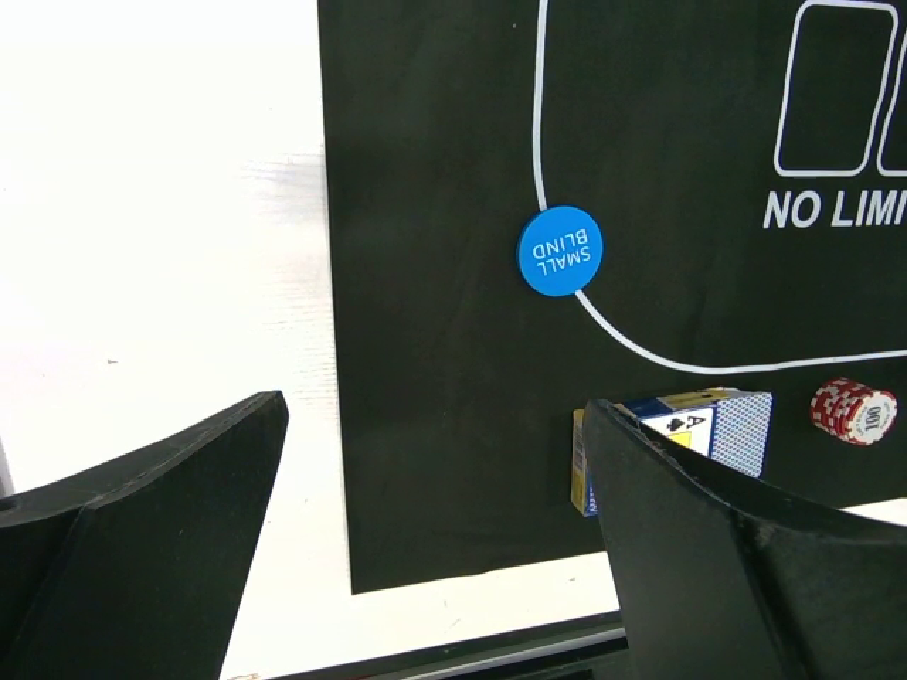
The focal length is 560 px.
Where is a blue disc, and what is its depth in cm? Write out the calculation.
Pixel: (561, 244)
Opposite edges: (528, 283), (593, 218)
Size in the image = √((593 - 528)² + (283 - 218)²) = 92 px
True size ≈ 5.1 cm
Depth = focal length · true size / size in the image = 560 · 5.1 / 92 = 31.0 cm
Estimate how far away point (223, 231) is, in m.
0.269
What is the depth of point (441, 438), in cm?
33.2
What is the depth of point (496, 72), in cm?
27.7
